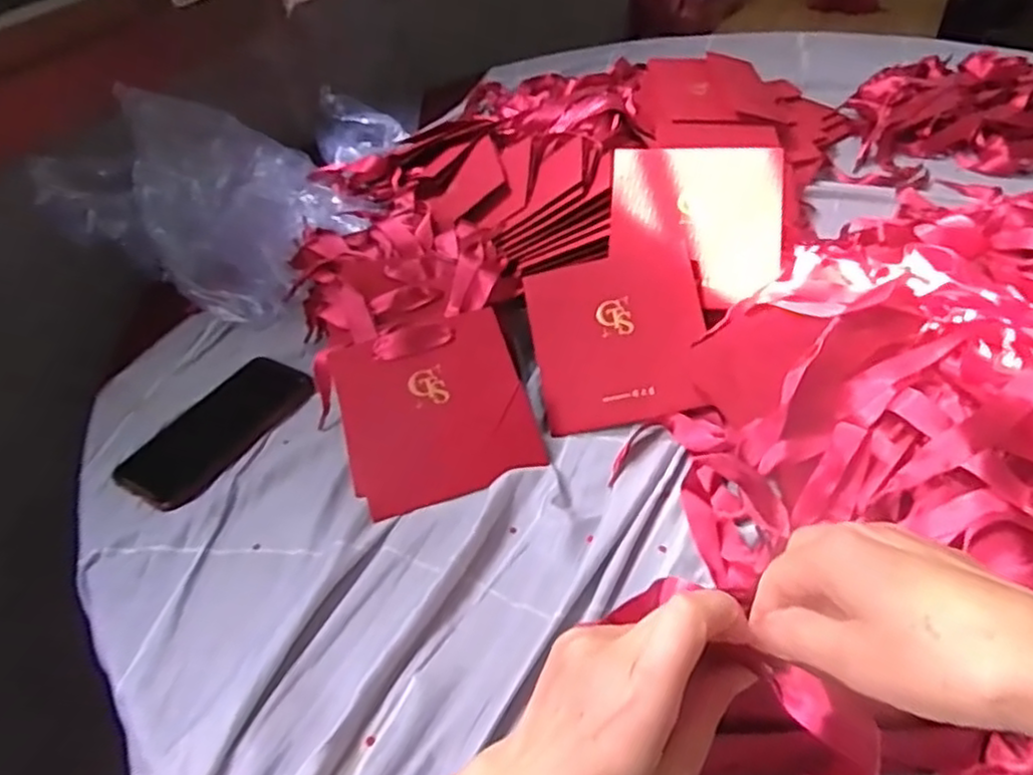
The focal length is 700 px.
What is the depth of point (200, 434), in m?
0.59
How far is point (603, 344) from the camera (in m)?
0.58
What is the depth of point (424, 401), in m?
0.55
